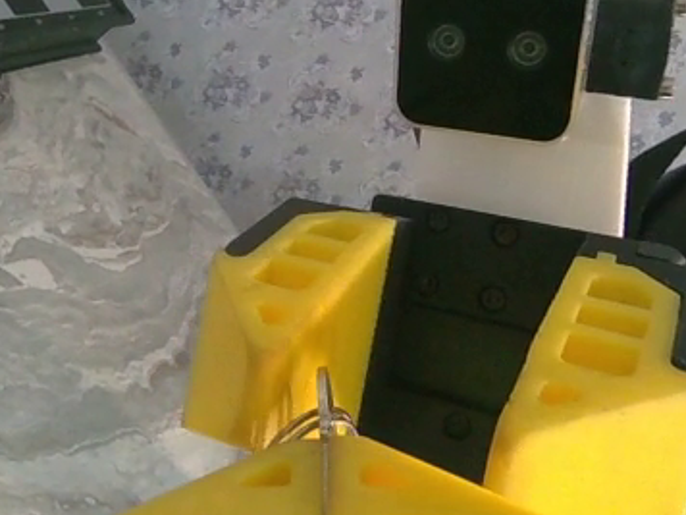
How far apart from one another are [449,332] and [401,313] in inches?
0.47

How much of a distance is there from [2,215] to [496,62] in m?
0.347

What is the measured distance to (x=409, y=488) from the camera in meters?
0.075

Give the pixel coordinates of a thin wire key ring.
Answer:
(324,411)

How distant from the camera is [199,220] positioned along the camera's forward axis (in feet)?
1.985

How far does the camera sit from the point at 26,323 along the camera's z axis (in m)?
0.405

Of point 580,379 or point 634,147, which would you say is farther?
point 634,147

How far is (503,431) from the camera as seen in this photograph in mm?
99

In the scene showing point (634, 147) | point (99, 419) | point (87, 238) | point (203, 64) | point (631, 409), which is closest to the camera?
point (631, 409)

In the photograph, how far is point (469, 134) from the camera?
7.10 inches

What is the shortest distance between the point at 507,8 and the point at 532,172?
0.038 meters

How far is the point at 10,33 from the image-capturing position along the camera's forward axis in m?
0.445

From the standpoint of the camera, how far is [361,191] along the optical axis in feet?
2.303

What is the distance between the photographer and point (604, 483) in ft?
0.341

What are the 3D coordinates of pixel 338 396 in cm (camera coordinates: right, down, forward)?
(-0.1, 2.6, 14.8)

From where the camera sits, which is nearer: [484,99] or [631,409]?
[631,409]

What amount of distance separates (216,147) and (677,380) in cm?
64.0

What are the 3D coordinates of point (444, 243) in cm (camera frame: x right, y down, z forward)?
(2.3, -0.3, 17.8)
